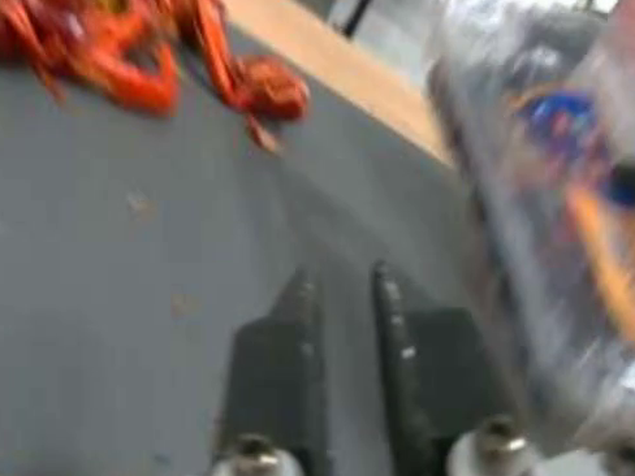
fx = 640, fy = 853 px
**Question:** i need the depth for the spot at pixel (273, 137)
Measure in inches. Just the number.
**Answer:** 14.9

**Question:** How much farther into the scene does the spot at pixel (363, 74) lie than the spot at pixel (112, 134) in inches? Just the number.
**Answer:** 17.5

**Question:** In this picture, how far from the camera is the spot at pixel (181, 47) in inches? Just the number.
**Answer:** 15.0

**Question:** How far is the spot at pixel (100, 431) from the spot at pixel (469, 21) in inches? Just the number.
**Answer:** 9.0

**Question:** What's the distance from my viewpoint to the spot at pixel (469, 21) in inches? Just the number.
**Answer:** 12.2

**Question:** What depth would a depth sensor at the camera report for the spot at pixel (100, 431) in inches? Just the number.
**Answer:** 6.3

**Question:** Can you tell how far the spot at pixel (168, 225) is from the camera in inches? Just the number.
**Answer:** 9.6

